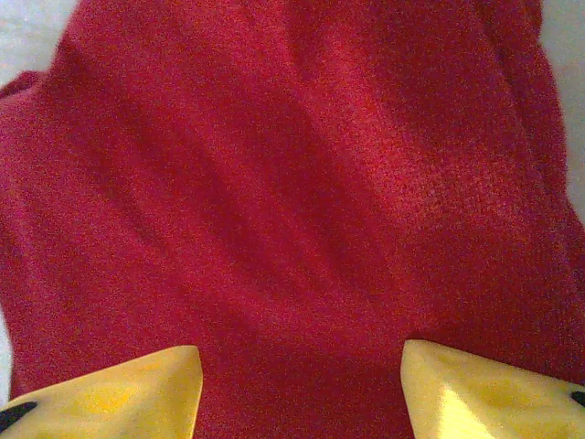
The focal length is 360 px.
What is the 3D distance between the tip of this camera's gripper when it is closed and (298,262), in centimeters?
2.7

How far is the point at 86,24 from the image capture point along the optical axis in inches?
4.76

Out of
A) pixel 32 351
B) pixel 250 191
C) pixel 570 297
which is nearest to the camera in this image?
pixel 570 297

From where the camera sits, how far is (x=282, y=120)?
10.4cm

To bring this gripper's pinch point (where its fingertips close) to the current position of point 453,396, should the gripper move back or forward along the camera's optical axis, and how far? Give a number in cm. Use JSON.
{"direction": "back", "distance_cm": 2.8}

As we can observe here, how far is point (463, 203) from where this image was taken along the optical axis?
0.259 ft

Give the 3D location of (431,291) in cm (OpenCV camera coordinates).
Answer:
(3.3, 1.7, 8.5)

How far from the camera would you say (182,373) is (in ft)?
0.26

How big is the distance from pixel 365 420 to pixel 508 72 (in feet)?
0.32

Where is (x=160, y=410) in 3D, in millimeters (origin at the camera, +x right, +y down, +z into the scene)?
(-26, 37, 69)

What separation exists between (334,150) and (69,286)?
0.389ft

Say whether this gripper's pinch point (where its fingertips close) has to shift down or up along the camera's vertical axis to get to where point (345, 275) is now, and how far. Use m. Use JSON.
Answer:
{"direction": "up", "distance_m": 0.021}

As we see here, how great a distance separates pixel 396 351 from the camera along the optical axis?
0.315 ft

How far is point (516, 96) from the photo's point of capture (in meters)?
0.08

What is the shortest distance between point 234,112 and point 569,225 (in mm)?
93

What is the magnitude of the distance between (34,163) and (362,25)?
0.13 metres

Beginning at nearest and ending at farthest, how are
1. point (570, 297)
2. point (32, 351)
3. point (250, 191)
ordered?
1. point (570, 297)
2. point (250, 191)
3. point (32, 351)

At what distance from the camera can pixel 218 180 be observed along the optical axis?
4.52 inches

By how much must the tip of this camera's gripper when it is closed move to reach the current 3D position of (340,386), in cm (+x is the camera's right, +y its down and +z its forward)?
(1.2, 1.3, 1.2)

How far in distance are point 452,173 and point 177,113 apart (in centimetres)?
8.7

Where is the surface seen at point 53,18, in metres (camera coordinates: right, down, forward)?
(-0.119, -0.099, 0.174)

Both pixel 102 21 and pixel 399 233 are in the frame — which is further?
pixel 102 21

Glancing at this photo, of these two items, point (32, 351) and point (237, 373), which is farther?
point (32, 351)

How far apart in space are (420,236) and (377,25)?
0.05m

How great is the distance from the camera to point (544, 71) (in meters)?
0.08

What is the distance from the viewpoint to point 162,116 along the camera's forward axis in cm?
12.1
